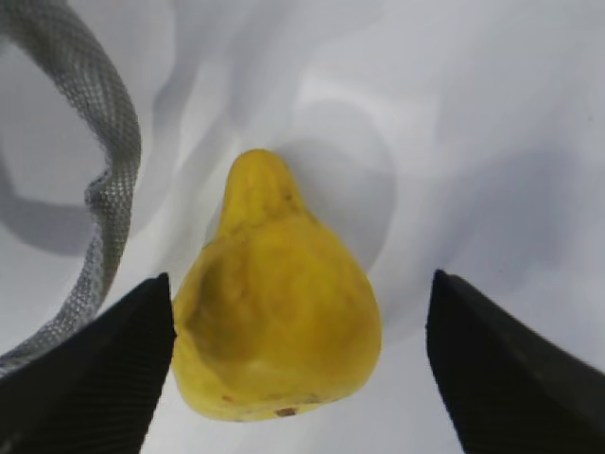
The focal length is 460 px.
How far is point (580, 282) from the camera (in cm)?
20.5
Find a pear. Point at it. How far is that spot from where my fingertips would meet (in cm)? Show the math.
Where the fingertips would meet: pixel (300, 307), depth ≈ 12.1 cm
Pear: pixel (278, 325), depth ≈ 12.5 cm
Forward = object depth - fingertip depth = 12.5 - 12.1 = 0.4 cm
Right of the fingertips ≈ -0.6 cm
Down from the fingertips ≈ 0.6 cm
Straight-line distance = √(forward² + right² + down²) = √(0.4² + (-0.6)² + 0.6²) = 0.9 cm
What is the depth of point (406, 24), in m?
0.183
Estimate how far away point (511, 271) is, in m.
0.201
